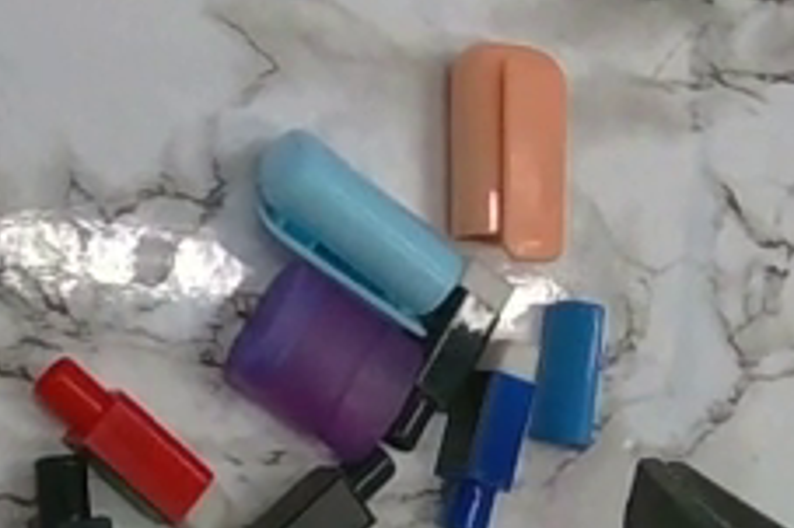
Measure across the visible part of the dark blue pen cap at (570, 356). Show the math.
Actual span ≈ 2.9 cm
Opposite edges: (561, 441), (576, 302)
Span in the image = √((576 − 561)² + (441 − 302)²) = 140 px
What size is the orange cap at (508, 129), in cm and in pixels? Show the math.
Actual span ≈ 4.1 cm
Opposite edges: (508, 47), (508, 253)
Span in the image = 253 − 47 = 206 px
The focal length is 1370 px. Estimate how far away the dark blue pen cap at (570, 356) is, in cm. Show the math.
Depth = focal length × actual span / span in the image = 1370 × 2.9 / 140 = 28.4 cm
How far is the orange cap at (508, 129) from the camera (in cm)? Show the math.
Depth = focal length × actual span / span in the image = 1370 × 4.1 / 206 = 27.3 cm
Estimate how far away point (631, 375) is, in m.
0.305
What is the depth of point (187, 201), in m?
0.257
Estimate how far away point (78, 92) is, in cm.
24.8
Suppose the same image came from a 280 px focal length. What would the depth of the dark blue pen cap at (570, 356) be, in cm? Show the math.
Depth = focal length × actual span / span in the image = 280 × 2.9 / 140 = 5.8 cm
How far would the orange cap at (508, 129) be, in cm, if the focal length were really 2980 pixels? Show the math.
Depth = focal length × actual span / span in the image = 2980 × 4.1 / 206 = 59.3 cm
